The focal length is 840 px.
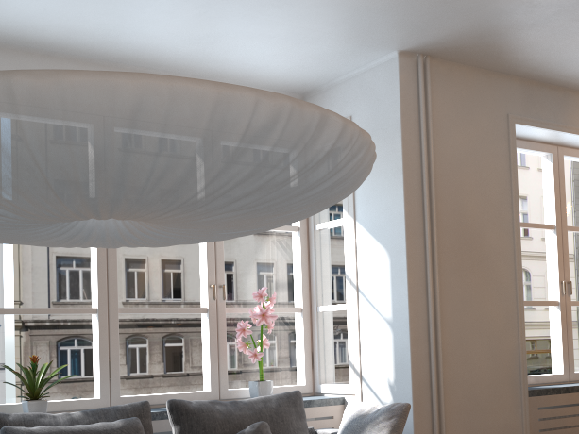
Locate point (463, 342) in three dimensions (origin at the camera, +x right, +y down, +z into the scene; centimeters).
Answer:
(102, 73, 483)

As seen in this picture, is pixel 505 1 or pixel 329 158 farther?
pixel 505 1

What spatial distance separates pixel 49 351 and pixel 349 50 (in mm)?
50953

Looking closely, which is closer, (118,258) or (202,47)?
(202,47)

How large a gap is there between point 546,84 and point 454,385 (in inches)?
83.7

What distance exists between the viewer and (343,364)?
167 feet

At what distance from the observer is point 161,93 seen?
5.29 feet

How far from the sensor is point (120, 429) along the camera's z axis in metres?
3.81

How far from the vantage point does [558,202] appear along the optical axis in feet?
19.2

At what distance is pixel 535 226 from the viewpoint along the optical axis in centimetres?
569

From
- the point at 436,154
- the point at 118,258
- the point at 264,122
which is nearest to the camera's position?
the point at 264,122

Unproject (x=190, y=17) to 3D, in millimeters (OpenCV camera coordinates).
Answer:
(-493, -988, 4306)

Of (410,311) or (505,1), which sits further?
(410,311)

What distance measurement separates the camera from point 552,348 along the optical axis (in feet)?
88.2

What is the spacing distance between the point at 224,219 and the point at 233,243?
173ft

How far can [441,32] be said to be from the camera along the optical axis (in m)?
4.61

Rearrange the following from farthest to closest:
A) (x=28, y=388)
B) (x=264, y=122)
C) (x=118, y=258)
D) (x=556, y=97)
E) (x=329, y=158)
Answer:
(x=118, y=258), (x=556, y=97), (x=28, y=388), (x=329, y=158), (x=264, y=122)

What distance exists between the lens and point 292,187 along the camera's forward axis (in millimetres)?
1991

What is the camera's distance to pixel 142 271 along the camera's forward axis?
54.0m

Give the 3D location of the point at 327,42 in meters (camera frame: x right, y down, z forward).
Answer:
(0.21, -0.95, 4.71)

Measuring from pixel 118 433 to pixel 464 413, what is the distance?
2055 mm

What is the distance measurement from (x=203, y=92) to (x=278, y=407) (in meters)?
3.08

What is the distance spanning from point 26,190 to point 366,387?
136 inches
